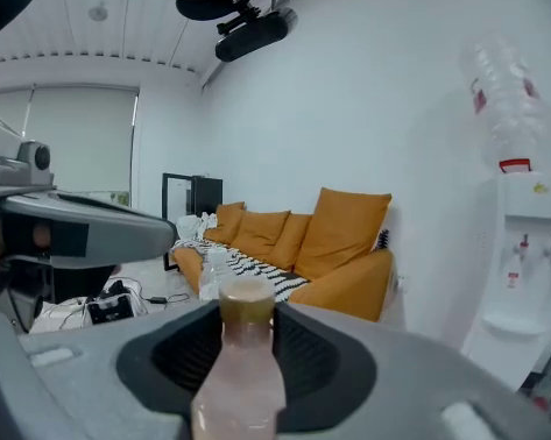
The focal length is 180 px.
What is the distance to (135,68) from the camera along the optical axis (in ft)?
5.622

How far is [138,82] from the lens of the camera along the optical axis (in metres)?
1.845

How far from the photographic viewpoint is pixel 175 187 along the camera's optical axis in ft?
6.026

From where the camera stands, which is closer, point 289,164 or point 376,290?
point 376,290

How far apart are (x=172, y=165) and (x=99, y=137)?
1.343 metres

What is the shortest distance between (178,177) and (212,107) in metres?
1.561

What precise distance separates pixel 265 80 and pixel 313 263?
71.39 inches

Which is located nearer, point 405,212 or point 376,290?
point 376,290

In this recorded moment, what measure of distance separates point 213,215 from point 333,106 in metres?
1.613

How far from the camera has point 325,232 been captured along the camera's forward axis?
953 millimetres

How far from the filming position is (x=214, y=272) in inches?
10.20

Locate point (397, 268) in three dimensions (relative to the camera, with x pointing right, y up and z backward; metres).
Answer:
(0.663, -0.257, -0.858)

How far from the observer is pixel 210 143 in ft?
8.452

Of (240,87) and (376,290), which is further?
(240,87)

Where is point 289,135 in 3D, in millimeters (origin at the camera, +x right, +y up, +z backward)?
(133, 704, -1388)

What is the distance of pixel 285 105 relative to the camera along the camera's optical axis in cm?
138.0

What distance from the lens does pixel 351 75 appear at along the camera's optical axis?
93.1 cm

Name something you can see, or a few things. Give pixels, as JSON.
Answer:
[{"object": "container", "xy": [237, 399]}]
